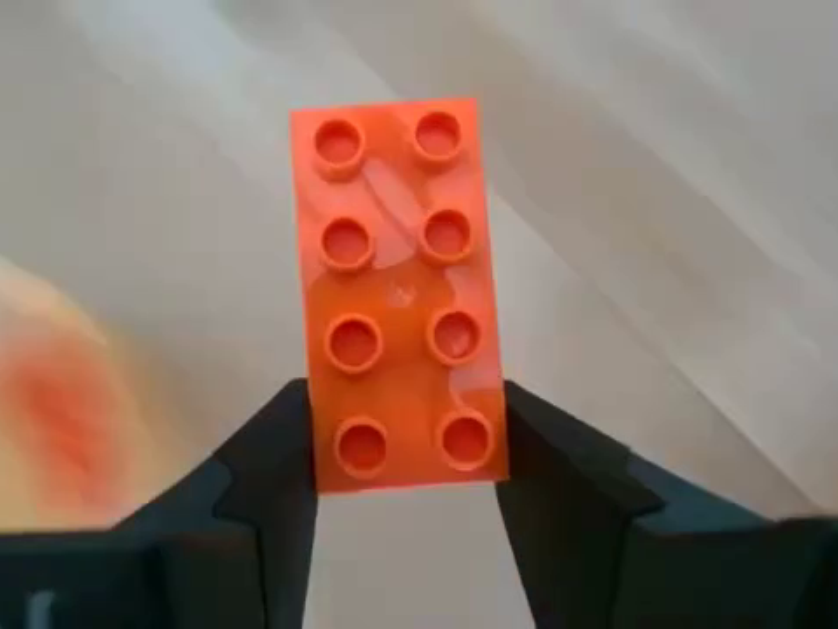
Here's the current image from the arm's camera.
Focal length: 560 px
[request] What length does the orange-red block have?
[reply] About 2.5 in.
[request] Exceeds 0.62 in in width: the orange-red block? Answer yes or no.
[reply] Yes.
[request] What's the camera depth reading for the orange-red block?
[reply] About 3.6 in.
